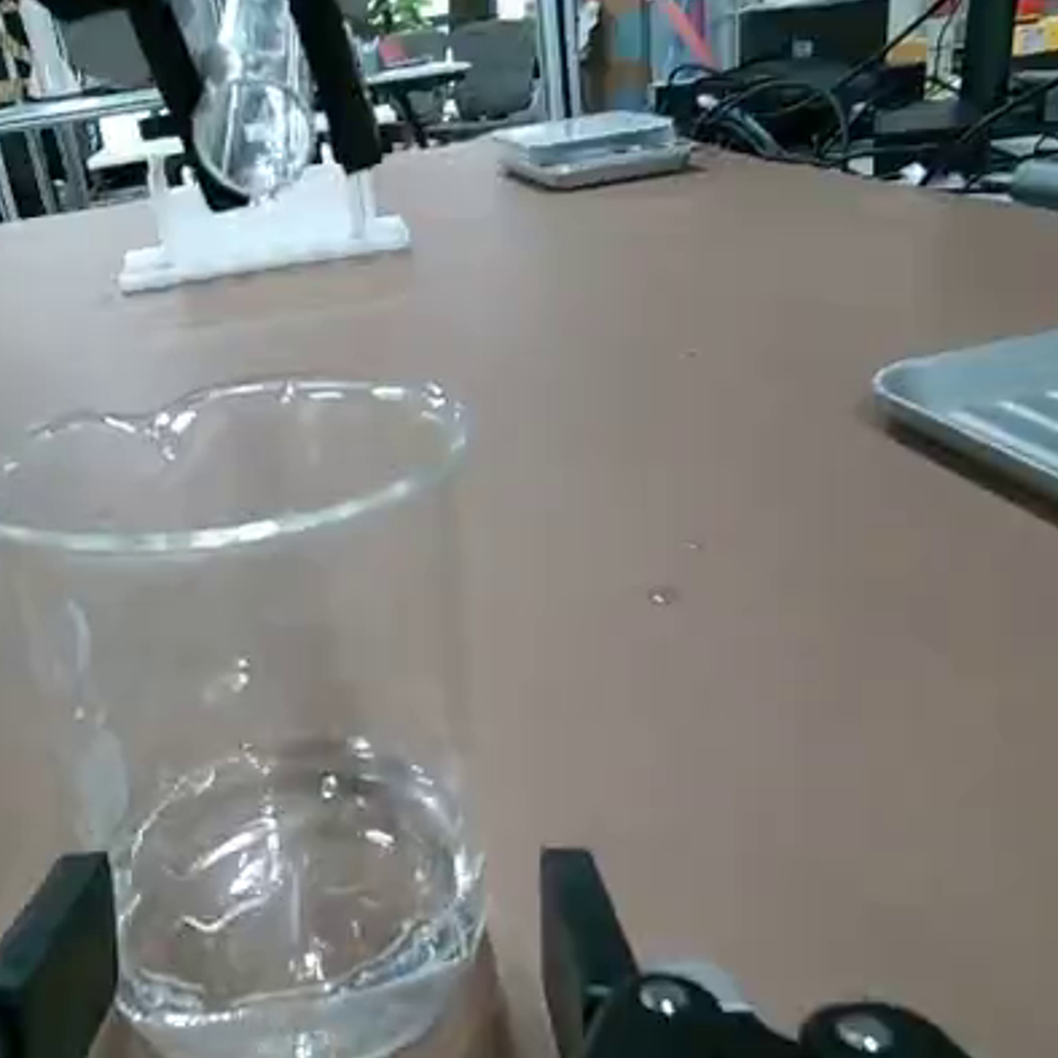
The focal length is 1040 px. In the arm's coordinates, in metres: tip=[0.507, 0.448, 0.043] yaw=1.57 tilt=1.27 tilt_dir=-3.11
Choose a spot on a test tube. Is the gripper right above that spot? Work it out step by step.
Test tube: at (256, 130)
Spot straight below the gripper: (366, 1026)
Offset right in the picture ≈ -0.012 m
Offset up in the picture ≈ 0.156 m
Picture right, in the arm's axes = (cos(yaw), sin(yaw)) = (cos(1.57), sin(1.57)) = (0.001, 1.000)
Picture up, in the arm's axes = (-sin(yaw), cos(yaw)) = (-1.000, 0.001)
Move = offset right · picture right + offset up · picture up = -0.012 · (0.001, 1.000) + 0.156 · (-1.000, 0.001) = (-0.156, -0.012) m
Target = tip + move = (0.507, 0.448) + (-0.156, -0.012) = (0.351, 0.436) m
Distance to move = √((-0.156)² + (-0.012)²) = 0.156 m
Lined up (within 0.02 m)? 0.156 ≥ 0.02, so no
